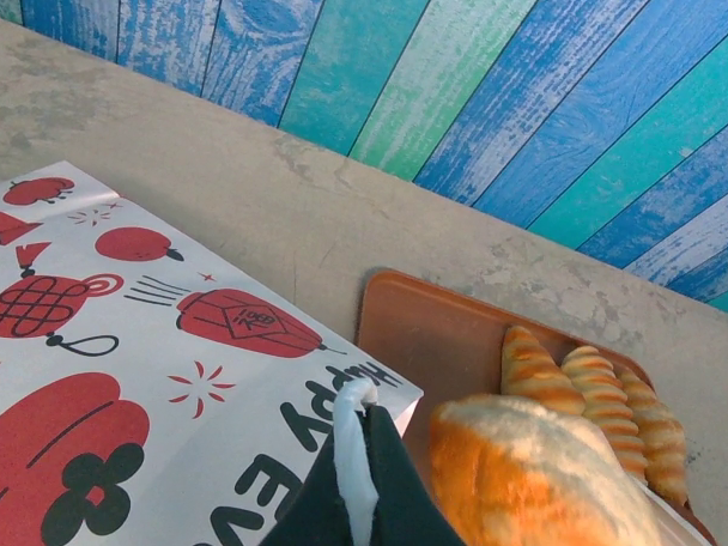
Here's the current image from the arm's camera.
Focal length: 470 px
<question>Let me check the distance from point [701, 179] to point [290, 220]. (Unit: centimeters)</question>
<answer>About 53.0 cm apart.</answer>
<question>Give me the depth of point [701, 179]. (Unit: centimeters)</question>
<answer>60.1 cm.</answer>
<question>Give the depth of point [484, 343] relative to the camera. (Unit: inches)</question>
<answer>Approximately 19.5 in.</answer>
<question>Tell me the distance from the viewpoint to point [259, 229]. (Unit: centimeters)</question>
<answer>Depth: 45.8 cm.</answer>
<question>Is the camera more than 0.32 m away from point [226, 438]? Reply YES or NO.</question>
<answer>NO</answer>
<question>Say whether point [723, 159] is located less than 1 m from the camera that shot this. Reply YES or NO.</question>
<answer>YES</answer>
